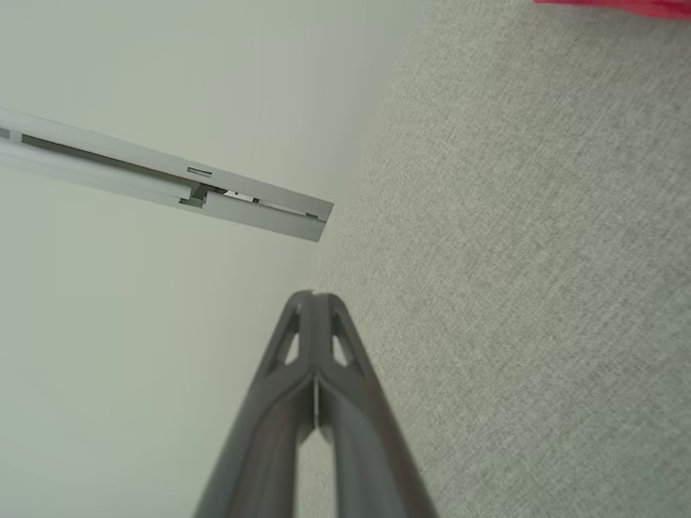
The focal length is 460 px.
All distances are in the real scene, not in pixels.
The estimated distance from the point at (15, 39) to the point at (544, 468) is 56 centimetres.
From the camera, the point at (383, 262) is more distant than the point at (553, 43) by 9 centimetres.
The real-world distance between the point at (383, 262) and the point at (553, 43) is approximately 15 centimetres.
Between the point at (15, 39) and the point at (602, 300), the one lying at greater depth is the point at (15, 39).
